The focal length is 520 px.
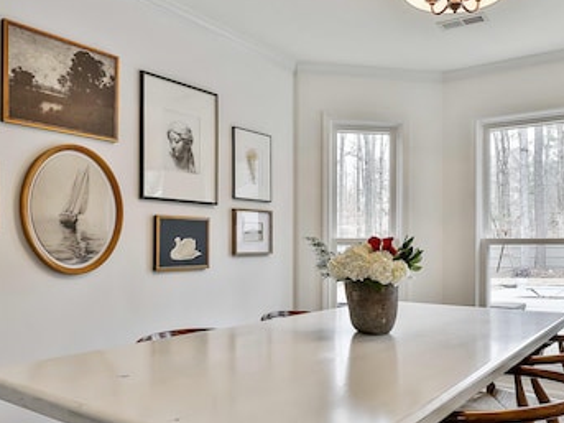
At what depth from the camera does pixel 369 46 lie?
151 inches

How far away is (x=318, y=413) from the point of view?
101cm

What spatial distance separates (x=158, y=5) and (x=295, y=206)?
1.70m

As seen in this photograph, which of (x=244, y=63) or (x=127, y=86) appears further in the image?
(x=244, y=63)

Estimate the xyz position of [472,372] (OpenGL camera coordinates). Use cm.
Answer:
(51, -43, -132)

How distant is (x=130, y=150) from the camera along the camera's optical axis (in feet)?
9.96

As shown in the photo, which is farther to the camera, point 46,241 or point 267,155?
point 267,155

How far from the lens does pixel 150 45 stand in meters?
3.18

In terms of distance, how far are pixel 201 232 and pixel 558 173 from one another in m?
2.68

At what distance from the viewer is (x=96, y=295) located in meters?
2.83

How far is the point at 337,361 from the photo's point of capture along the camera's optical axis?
1504 mm

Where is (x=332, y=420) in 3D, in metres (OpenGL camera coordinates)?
(0.10, -0.40, -0.97)

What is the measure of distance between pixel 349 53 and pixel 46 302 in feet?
8.83

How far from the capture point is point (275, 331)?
6.74ft

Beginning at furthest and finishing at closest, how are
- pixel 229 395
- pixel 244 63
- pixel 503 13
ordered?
pixel 244 63 → pixel 503 13 → pixel 229 395

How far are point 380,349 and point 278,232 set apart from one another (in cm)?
237

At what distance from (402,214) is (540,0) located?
183 cm

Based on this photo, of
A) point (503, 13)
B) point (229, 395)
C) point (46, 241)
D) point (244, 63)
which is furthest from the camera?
point (244, 63)

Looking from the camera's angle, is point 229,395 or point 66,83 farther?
point 66,83

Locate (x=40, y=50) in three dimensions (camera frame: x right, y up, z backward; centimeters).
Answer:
(-113, 75, -266)

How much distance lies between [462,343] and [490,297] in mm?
2515

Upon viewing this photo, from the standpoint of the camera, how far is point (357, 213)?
425 centimetres

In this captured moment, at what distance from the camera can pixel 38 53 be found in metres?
2.66
